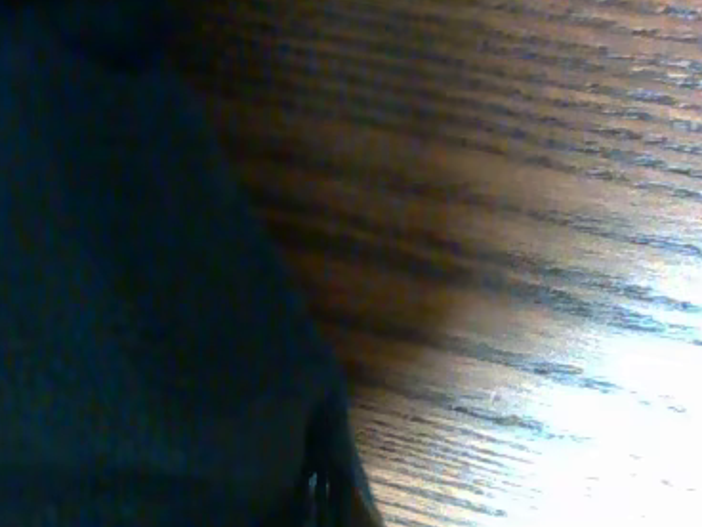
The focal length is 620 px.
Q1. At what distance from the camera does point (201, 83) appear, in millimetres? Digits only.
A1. 84

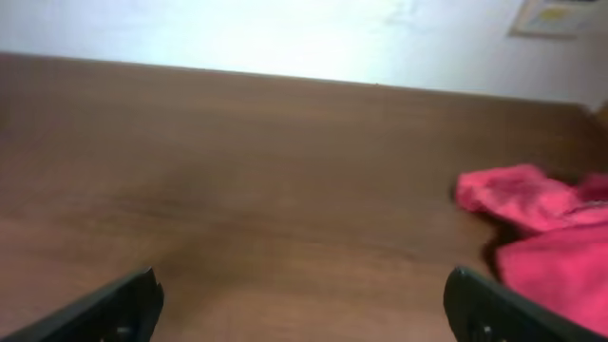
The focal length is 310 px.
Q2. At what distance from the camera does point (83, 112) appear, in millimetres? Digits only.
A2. 559

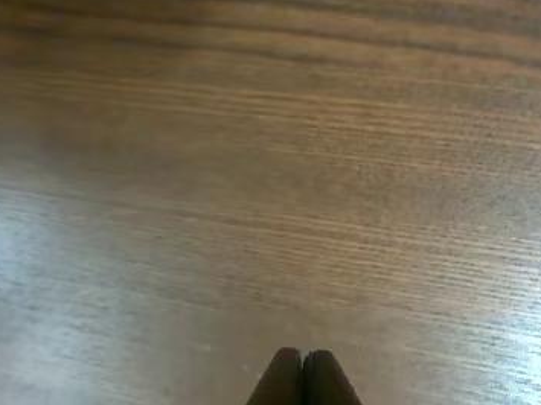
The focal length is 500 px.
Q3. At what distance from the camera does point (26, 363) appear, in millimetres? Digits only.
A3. 264

